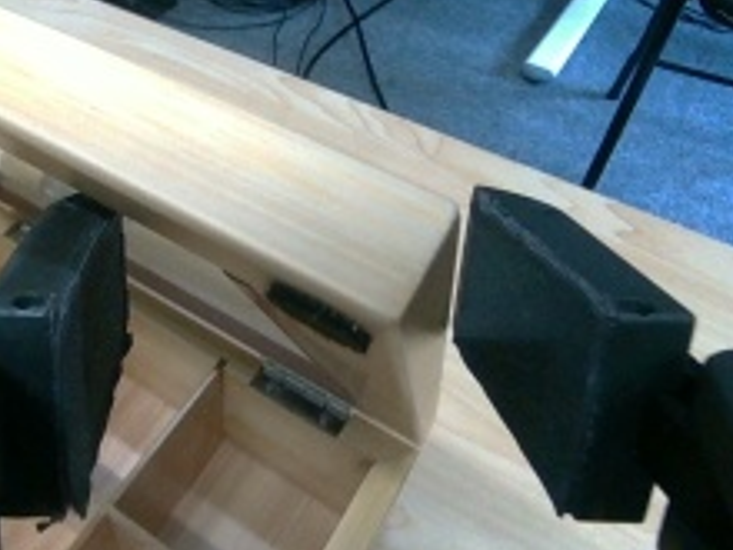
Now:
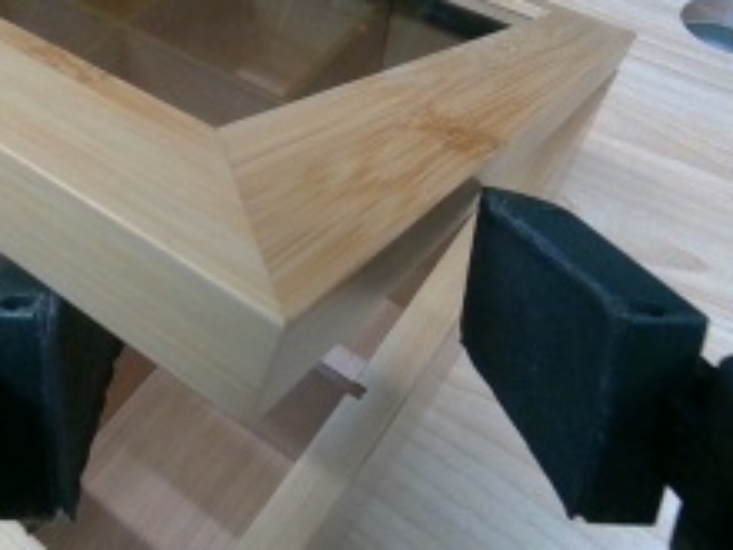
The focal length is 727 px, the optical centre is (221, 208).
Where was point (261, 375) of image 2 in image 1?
moved
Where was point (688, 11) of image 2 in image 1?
hidden
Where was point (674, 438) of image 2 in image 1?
on the gripper
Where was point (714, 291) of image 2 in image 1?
out of view
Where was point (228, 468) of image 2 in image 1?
out of view
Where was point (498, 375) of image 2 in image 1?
on the gripper
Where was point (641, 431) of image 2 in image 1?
on the gripper
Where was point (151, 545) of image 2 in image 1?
out of view
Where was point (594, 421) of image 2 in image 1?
on the gripper
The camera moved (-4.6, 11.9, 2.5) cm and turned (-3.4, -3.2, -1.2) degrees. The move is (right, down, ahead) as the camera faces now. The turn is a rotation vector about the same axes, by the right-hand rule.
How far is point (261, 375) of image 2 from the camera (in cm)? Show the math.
In image 1: it moved, so can't triangulate
Estimated depth ≈ 6.8 cm
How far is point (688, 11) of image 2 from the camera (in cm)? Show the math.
In image 1: hidden, so can't triangulate
Estimated depth ≈ 38.2 cm
